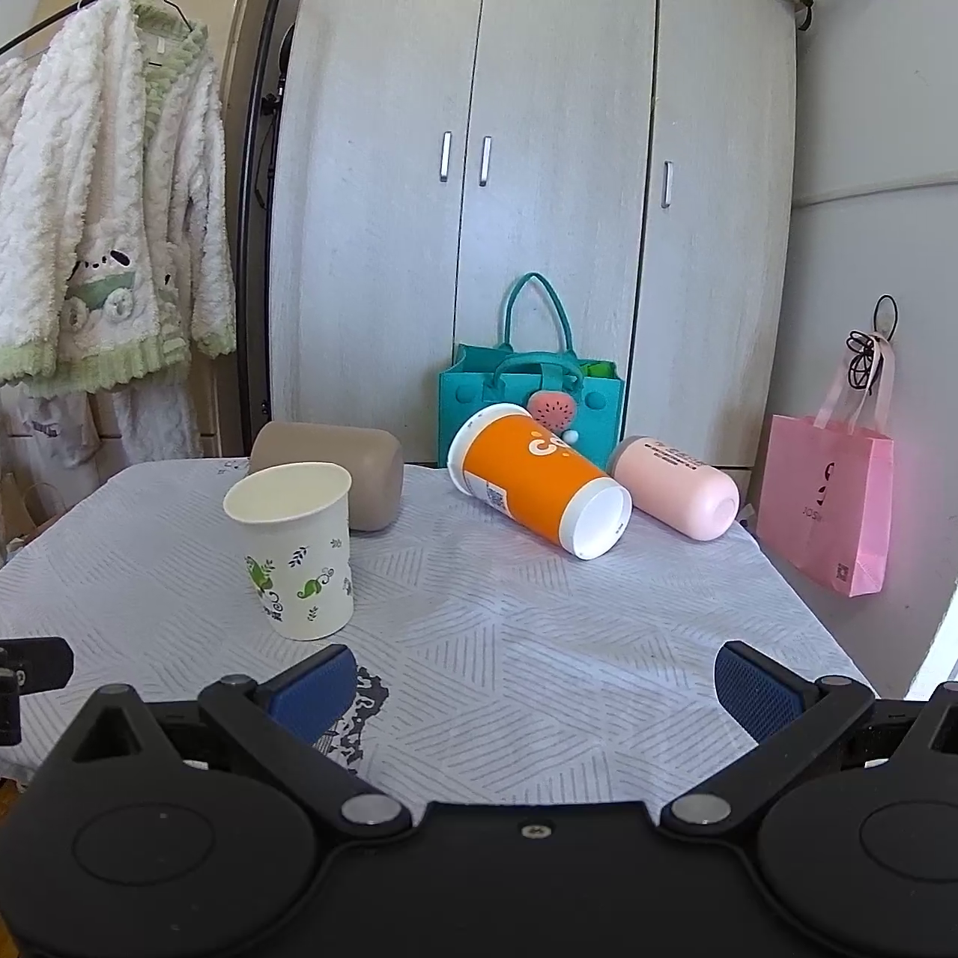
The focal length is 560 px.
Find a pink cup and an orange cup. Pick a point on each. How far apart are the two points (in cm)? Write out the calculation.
Pink cup: pixel (678, 487), depth: about 43.0 cm
Orange cup: pixel (539, 479), depth: about 39.2 cm
Offset in the image plane: about 11.0 cm
Depth offset = 43.0 - 39.2 = 3.8 cm
Distance = sqrt(offset in the image plane^2 + depth offset^2) = sqrt(11.0^2 + 3.8^2) = 11.6 cm
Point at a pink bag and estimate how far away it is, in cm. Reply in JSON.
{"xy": [831, 508], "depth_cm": 84.7}
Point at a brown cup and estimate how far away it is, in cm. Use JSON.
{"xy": [369, 471], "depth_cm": 37.0}
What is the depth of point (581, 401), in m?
0.857
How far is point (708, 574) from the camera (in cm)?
39.2
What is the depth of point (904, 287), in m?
0.719
